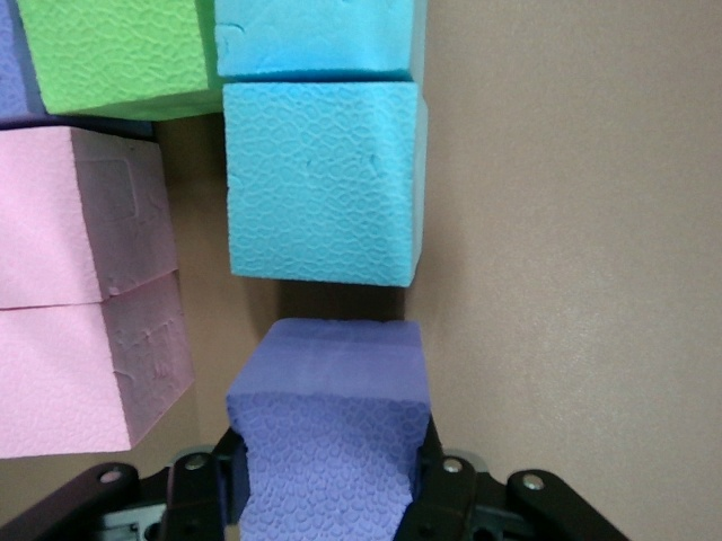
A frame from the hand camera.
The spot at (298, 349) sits 0.155 m from the camera.
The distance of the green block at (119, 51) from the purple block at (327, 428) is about 0.131 m.
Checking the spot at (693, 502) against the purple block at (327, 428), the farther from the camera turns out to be the spot at (693, 502).
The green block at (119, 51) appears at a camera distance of 0.133 m.
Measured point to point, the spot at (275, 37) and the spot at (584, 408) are 0.191 m apart.
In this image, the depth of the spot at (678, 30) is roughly 0.156 m.
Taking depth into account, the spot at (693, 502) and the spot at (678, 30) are 0.197 m apart.
